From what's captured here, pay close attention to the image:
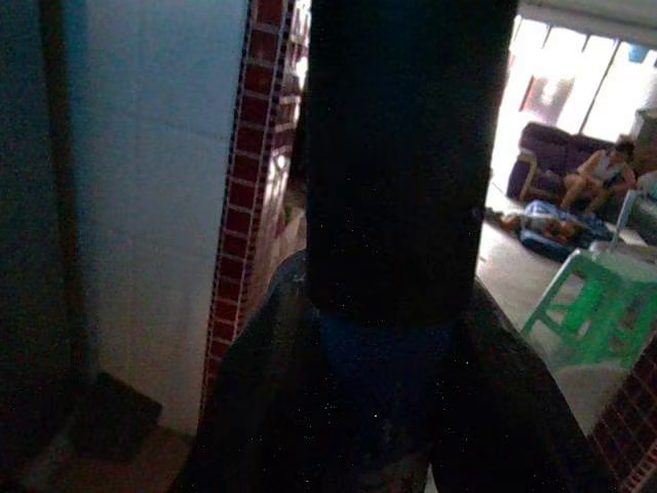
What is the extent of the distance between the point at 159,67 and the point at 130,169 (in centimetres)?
19.5

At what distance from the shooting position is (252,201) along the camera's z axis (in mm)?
704

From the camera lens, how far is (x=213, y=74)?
65.6 cm

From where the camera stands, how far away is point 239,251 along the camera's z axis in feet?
2.441

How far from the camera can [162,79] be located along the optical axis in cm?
68.0

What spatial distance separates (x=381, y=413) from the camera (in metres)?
0.065

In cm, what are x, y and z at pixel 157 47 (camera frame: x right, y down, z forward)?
(-27.1, -30.8, 66.1)

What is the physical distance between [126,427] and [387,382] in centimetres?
103.0

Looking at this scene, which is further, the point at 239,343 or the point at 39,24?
the point at 39,24

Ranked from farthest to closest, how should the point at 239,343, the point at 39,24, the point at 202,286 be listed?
the point at 202,286
the point at 39,24
the point at 239,343

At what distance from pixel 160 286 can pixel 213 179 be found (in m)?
0.267

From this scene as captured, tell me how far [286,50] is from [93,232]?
0.535 m

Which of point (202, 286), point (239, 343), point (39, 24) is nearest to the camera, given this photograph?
point (239, 343)

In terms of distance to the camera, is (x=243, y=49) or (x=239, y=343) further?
(x=243, y=49)

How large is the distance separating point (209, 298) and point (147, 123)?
0.340 metres

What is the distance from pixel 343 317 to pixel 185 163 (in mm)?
731

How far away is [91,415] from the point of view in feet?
2.963

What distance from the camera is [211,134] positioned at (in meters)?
0.697

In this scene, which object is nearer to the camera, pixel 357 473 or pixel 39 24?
pixel 357 473

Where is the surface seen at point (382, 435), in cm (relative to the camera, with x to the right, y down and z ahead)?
(0.9, 3.1, 6.6)

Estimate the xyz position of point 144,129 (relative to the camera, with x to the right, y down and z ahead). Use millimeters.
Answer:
(-319, -195, 723)

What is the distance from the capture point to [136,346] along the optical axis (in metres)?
0.917

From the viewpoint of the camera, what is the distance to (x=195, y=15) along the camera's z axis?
24.69 inches
